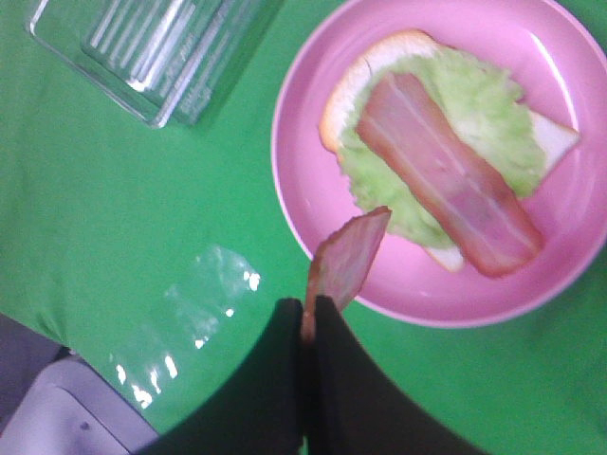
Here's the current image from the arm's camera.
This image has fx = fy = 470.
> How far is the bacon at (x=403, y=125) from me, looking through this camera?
29.6 centimetres
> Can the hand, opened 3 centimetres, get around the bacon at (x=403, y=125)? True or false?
false
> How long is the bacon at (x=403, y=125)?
13.8 centimetres
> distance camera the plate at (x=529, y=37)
29.3 centimetres
